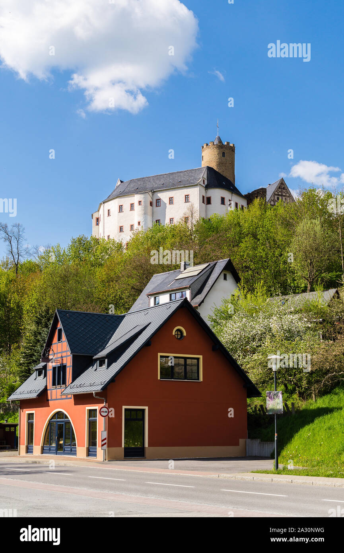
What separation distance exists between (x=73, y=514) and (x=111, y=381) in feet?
70.0

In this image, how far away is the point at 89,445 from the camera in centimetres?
3316

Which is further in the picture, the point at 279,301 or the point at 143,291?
the point at 143,291

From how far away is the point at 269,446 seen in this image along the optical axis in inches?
1335

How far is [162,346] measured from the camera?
34281 millimetres

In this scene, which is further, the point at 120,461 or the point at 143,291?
the point at 143,291

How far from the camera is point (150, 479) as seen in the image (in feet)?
65.6

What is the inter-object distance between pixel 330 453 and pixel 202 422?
9218 millimetres

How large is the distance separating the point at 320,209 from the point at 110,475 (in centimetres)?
4899

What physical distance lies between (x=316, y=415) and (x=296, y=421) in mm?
1207

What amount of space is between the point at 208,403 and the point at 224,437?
211 cm

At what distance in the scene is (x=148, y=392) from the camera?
3306 cm

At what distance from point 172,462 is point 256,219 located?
48979 mm

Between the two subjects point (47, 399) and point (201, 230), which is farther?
point (201, 230)

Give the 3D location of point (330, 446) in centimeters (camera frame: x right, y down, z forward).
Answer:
(693, 743, 2759)

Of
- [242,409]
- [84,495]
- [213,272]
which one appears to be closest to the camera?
[84,495]

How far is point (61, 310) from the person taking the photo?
38.4 m

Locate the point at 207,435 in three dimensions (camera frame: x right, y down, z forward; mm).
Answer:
(1969, 8761, 34750)

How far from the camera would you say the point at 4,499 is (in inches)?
503

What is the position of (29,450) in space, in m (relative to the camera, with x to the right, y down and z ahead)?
(-9.17, 11.18, 40.59)

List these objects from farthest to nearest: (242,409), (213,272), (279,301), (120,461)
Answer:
(213,272)
(279,301)
(242,409)
(120,461)

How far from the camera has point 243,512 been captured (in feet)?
36.2

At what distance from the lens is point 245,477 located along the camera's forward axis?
830 inches
